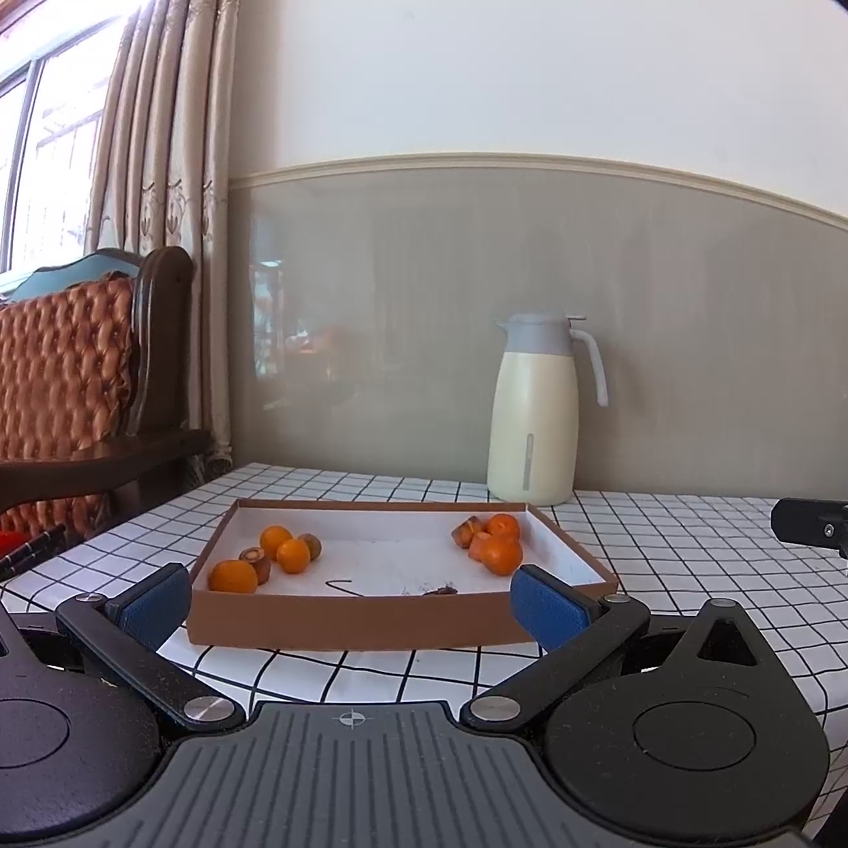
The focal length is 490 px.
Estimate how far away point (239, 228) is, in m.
0.86
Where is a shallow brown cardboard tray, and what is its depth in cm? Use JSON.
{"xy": [263, 620], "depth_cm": 32.1}
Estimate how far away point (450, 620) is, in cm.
32.5
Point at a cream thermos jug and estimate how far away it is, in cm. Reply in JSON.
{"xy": [532, 460], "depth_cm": 64.2}
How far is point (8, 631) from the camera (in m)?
0.07
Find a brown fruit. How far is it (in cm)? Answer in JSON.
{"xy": [463, 534], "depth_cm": 49.8}
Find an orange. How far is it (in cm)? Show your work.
Location: (231, 575)
Edges: (210, 573), (257, 577)
Apparent size = sqrt((257 - 210)^2 + (577 - 573)^2) = 47 px
Actual size ≈ 3.9 cm
Depth = focal length * actual size / apparent size = 490 * 3.9 / 47 = 40.7 cm
